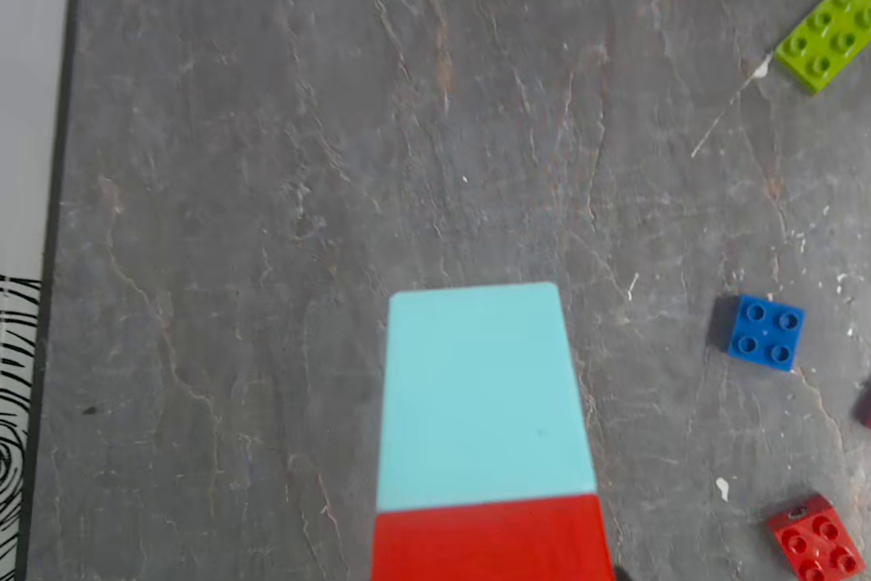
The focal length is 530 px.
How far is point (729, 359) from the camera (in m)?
0.302
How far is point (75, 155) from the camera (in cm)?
42.9
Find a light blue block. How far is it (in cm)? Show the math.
Position in the image: (484, 436)
Opposite edges: (471, 288), (487, 503)
Apparent size = sqrt((487 - 471)^2 + (503 - 288)^2) = 216 px
True size ≈ 3.6 cm
Depth = focal length * true size / apparent size = 530 * 3.6 / 216 = 8.8 cm
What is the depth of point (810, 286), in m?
0.292
